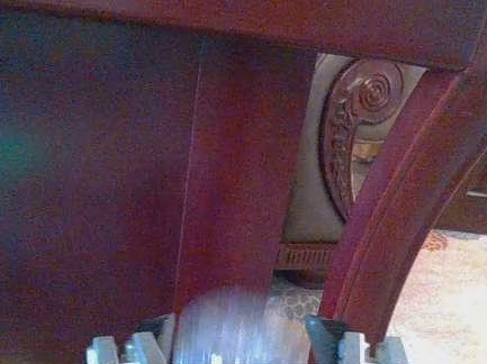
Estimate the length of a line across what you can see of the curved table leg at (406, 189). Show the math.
Physical size ~ 7.1 cm
Opposite edges: (371, 168), (441, 210)
Size in the image = sqrt((441 - 371)**2 + (210 - 168)**2) = 82 px
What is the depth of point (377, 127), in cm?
105.5
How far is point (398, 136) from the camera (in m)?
0.34
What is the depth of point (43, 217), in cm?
67.5
